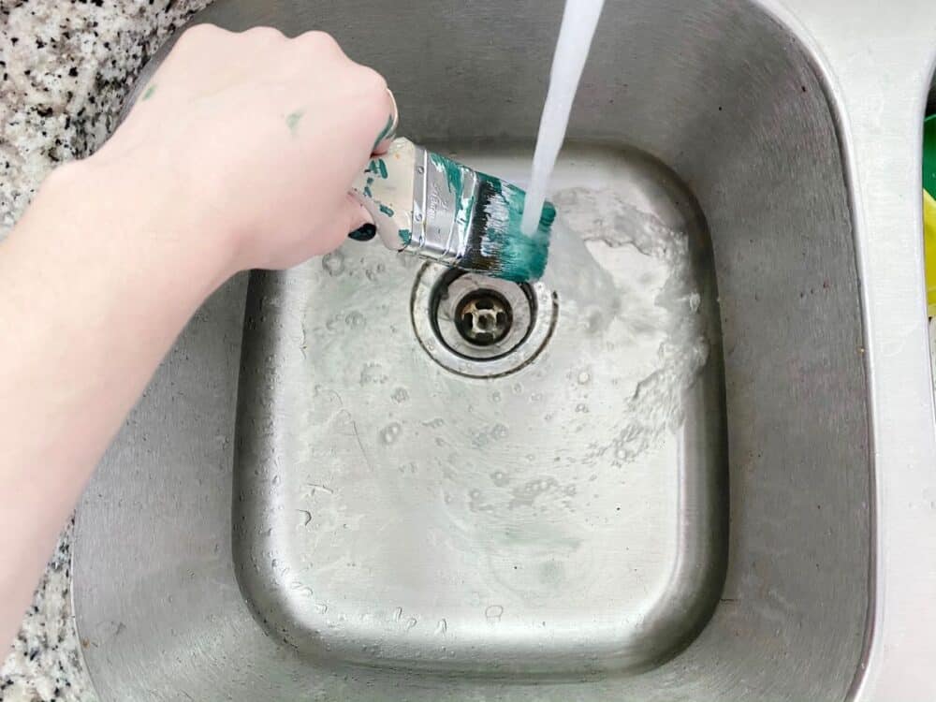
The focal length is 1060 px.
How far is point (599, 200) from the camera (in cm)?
84.6
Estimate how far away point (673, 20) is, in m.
0.713
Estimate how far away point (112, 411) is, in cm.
50.5
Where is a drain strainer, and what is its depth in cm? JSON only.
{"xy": [480, 321], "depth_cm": 83.6}
